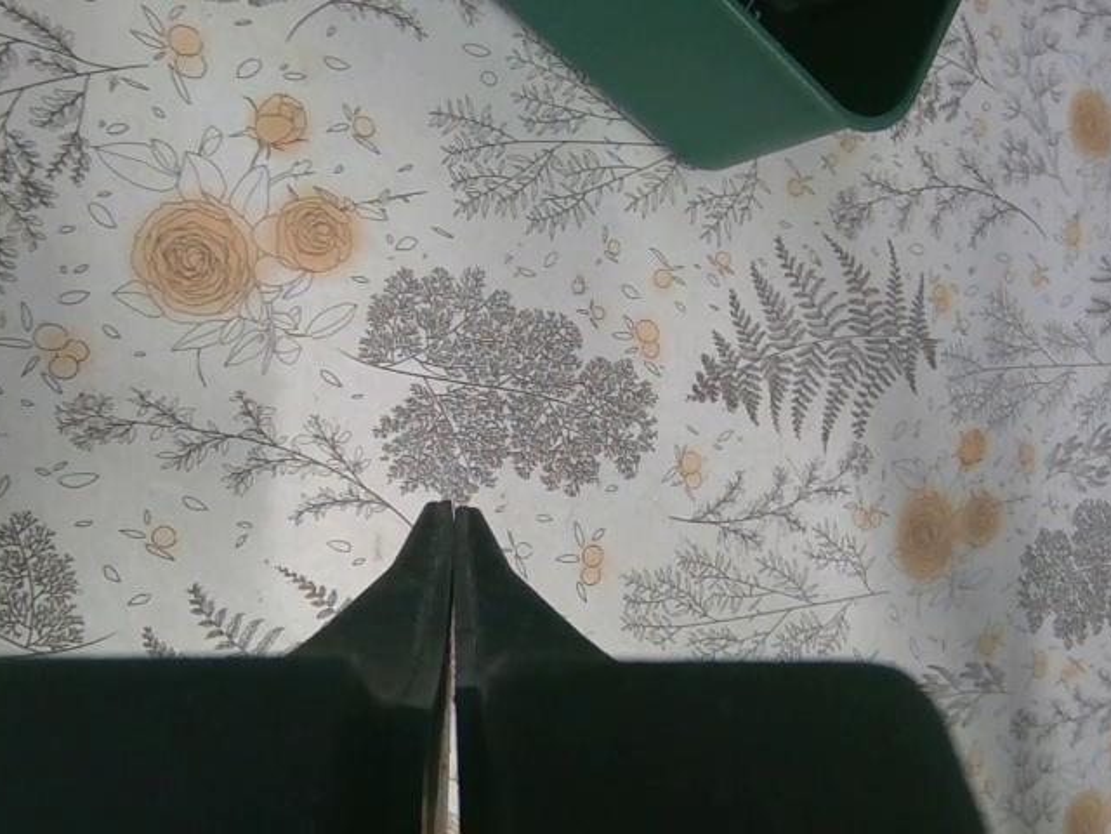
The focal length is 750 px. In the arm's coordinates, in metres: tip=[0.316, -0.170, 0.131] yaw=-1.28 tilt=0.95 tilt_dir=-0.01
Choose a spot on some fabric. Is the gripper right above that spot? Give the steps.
Fabric: at (217, 277)
Going straight down, the gripper lands at: (327, 483)
Offset right in the image: about -0.039 m
Offset up in the image: about 0.070 m
Image right, in the arm's axes = (cos(yaw), sin(yaw)) = (cos(-1.28), sin(-1.28)) = (0.287, -0.958)
Image up, in the arm's axes = (-sin(yaw), cos(yaw)) = (0.958, 0.287)
Move = offset right * image right + offset up * image up = -0.039 * (0.287, -0.958) + 0.070 * (0.958, 0.287) = (0.056, 0.057) m
Target = tip + move = (0.316, -0.170) + (0.056, 0.057) = (0.372, -0.113) m
Length of the move = sqrt(0.056^2 + 0.057^2) = 0.080 m
Lined up (within 0.02 m)? 0.080 >= 0.02, so no
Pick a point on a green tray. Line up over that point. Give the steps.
Green tray: at (733, 86)
Going straight down, the gripper lands at: (327, 483)
Offset right in the image: about 0.127 m
Offset up in the image: about 0.138 m
Image right, in the arm's axes = (cos(yaw), sin(yaw)) = (cos(-1.28), sin(-1.28)) = (0.287, -0.958)
Image up, in the arm's axes = (-sin(yaw), cos(yaw)) = (0.958, 0.287)
Move = offset right * image right + offset up * image up = 0.127 * (0.287, -0.958) + 0.138 * (0.958, 0.287) = (0.169, -0.082) m
Target = tip + move = (0.316, -0.170) + (0.169, -0.082) = (0.485, -0.252) m
Length of the move = sqrt(0.169^2 + (-0.082)^2) = 0.188 m
Lined up before the move (within 0.02 m)? 0.188 >= 0.02, so no
